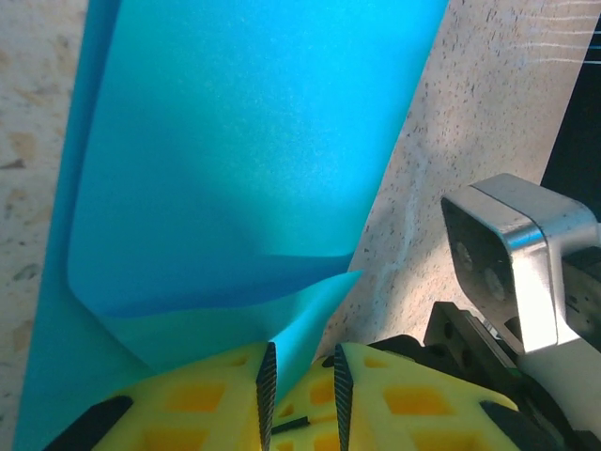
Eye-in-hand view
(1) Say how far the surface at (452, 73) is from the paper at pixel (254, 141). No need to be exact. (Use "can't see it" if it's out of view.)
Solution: ~0.12 m
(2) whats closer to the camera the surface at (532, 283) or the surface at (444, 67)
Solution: The surface at (532, 283)
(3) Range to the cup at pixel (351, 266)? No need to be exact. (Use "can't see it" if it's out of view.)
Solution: can't see it
